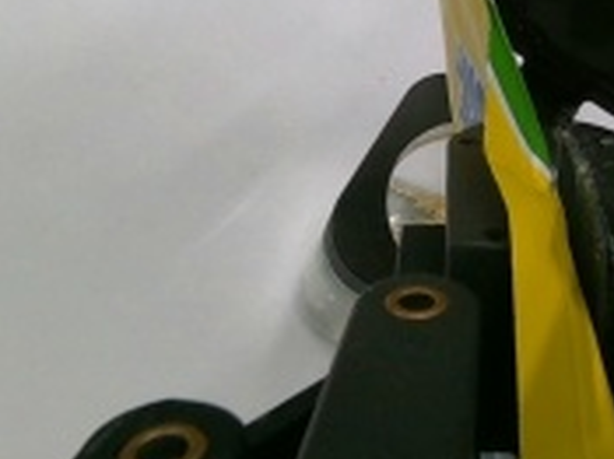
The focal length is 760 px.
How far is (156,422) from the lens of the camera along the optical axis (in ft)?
0.223

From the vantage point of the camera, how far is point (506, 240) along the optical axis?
3.51 inches

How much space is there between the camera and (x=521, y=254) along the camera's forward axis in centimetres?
8.7

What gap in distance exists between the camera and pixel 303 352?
10.95 inches

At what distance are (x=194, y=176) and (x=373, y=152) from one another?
95 millimetres

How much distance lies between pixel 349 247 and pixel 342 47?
0.136 m

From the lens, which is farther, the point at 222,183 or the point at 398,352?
the point at 222,183

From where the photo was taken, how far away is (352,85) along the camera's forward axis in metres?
0.313

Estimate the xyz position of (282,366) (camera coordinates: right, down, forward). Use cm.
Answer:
(-0.7, 4.7, 27.6)

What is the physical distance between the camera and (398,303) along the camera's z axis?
7.8 cm

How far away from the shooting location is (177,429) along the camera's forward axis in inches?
2.64

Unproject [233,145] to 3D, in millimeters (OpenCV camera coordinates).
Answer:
(-27, -32, 298)

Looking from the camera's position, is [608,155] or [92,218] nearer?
[608,155]

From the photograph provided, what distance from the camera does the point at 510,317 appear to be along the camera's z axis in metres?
0.085

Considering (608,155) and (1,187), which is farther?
(1,187)

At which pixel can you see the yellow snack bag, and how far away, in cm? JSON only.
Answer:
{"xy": [559, 387], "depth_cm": 7.4}

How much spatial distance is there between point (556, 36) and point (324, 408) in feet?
0.575

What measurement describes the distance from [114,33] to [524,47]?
0.539 ft
